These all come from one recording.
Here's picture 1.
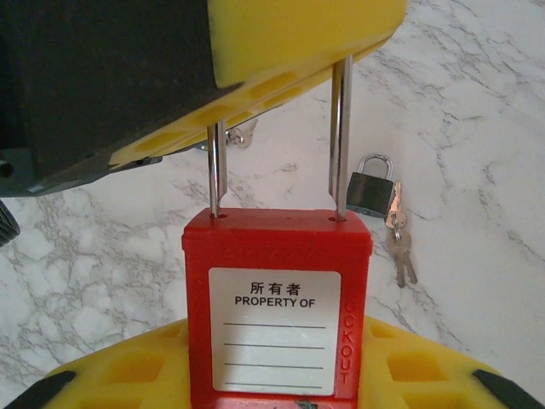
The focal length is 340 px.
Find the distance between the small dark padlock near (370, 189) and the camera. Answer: 24.8 centimetres
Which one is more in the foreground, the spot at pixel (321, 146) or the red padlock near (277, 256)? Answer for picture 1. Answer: the red padlock near (277, 256)
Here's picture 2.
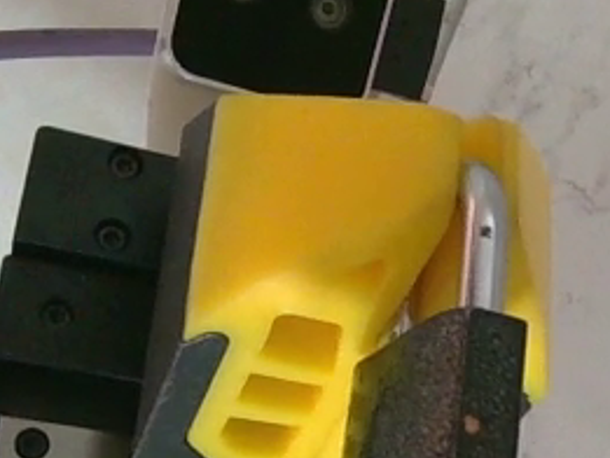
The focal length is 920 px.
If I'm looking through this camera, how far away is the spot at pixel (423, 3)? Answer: 20.6 centimetres
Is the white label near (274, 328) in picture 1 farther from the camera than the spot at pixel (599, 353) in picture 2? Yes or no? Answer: no
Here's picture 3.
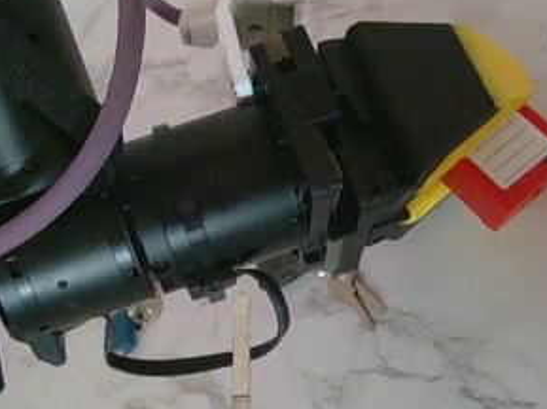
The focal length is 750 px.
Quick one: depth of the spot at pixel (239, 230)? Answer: 24.0 centimetres
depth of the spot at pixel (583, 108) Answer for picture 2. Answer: 39.4 centimetres
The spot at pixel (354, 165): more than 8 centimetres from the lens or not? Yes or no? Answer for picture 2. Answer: yes
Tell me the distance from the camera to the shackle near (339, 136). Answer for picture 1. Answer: 7.1 centimetres
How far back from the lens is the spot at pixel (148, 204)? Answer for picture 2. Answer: 17.3 centimetres
